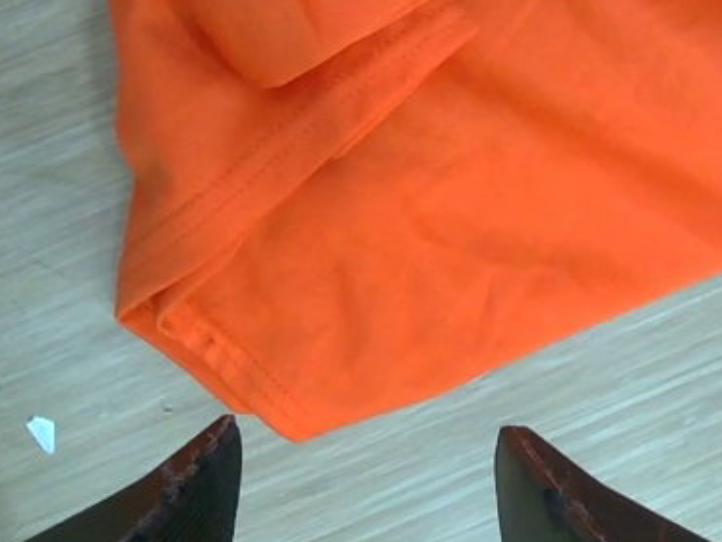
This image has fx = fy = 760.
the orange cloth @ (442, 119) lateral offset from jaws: right by 0.02 metres
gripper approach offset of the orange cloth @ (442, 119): 0.14 metres
